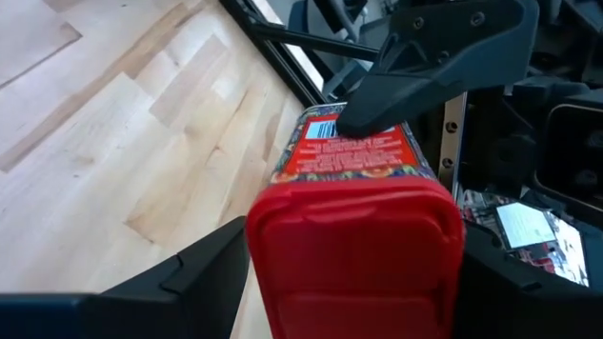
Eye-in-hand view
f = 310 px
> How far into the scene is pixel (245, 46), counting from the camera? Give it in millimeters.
556
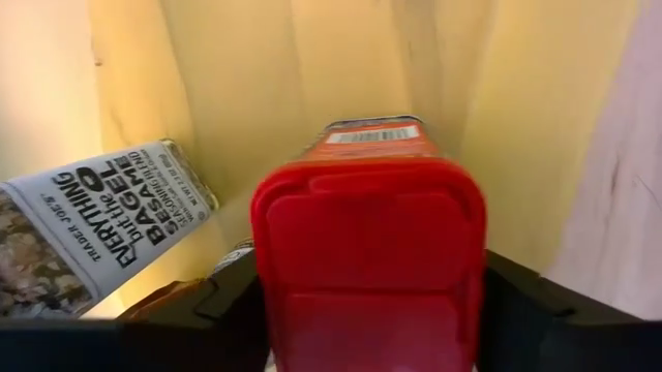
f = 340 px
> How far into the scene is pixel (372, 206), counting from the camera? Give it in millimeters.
63
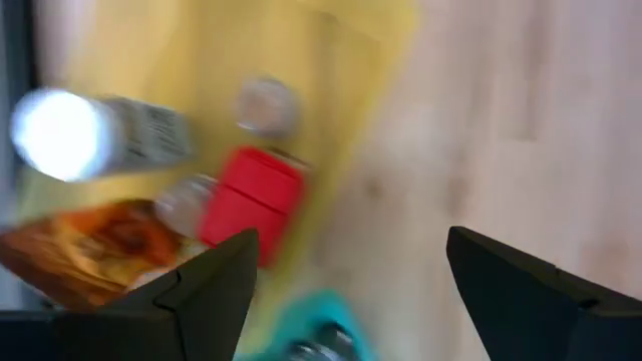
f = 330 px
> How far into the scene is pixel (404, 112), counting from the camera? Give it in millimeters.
258
